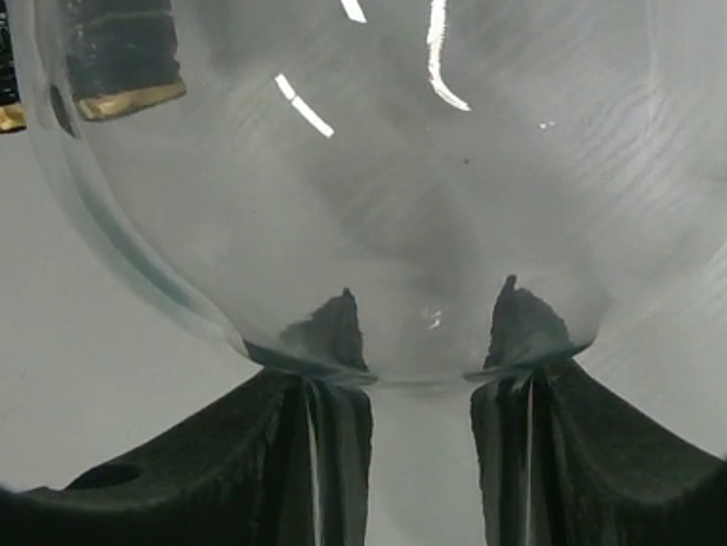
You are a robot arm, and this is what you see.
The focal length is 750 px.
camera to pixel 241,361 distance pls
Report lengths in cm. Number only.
19.9

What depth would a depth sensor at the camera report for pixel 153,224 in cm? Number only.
13.8

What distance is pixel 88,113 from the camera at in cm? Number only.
12.9

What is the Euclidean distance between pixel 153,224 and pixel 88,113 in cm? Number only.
2.2

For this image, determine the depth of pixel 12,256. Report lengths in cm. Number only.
19.7

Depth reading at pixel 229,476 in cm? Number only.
7.8

